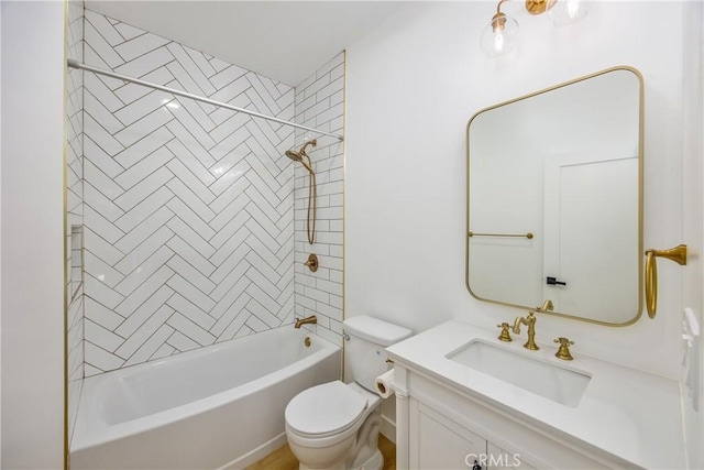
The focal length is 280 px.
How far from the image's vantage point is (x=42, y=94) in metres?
0.96

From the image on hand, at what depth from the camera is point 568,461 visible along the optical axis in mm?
676

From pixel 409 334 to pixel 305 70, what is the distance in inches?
86.9

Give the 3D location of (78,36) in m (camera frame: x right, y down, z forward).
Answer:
(-1.51, -1.10, 1.53)

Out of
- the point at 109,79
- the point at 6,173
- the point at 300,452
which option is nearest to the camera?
the point at 6,173

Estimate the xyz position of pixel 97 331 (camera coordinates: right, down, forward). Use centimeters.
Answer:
(-159, 60, 172)

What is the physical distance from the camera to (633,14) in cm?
95

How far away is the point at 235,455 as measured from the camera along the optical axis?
4.97ft

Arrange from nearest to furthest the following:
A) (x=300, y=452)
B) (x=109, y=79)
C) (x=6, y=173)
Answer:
(x=6, y=173) → (x=300, y=452) → (x=109, y=79)

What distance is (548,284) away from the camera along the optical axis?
1.12 meters

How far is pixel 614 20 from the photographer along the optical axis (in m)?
0.98

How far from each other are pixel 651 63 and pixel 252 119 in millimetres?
2341

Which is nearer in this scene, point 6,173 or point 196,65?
point 6,173

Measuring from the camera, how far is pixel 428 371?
0.94 m

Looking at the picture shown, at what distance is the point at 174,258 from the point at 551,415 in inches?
88.0

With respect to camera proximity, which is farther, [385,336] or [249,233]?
[249,233]

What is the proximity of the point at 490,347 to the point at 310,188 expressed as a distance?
5.72 feet

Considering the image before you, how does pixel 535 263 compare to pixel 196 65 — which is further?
pixel 196 65

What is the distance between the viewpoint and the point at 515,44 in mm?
1209

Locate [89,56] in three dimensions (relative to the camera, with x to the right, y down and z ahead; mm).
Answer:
(-1617, -1098, 1703)

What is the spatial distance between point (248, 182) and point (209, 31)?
3.40 ft

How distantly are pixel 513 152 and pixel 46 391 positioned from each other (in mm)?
2029

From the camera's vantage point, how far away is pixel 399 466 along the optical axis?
1080mm
